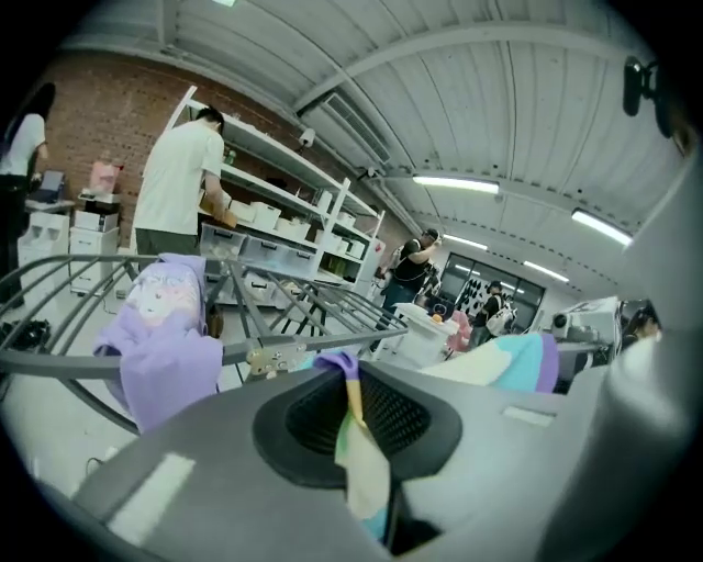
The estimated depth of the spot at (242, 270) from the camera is 0.52 m.
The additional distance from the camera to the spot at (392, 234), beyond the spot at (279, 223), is 2.66 m.
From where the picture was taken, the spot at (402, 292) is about 1.90 m away.
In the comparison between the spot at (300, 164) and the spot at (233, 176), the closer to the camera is the spot at (233, 176).
